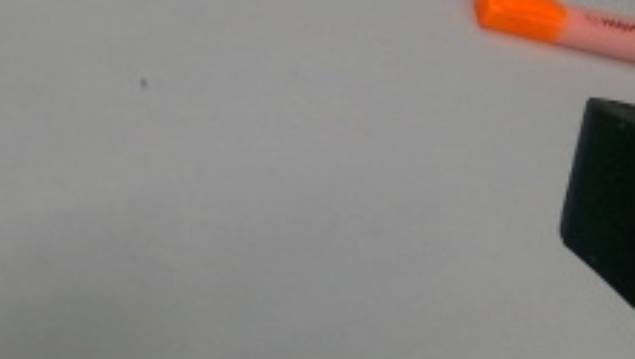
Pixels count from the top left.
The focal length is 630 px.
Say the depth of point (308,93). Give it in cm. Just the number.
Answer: 26.4
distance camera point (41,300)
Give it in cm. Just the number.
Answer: 18.0
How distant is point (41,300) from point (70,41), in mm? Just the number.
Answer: 110
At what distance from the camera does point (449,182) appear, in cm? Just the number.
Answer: 26.0
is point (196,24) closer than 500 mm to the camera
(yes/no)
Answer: Yes.
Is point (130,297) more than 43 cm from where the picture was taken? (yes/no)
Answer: No.
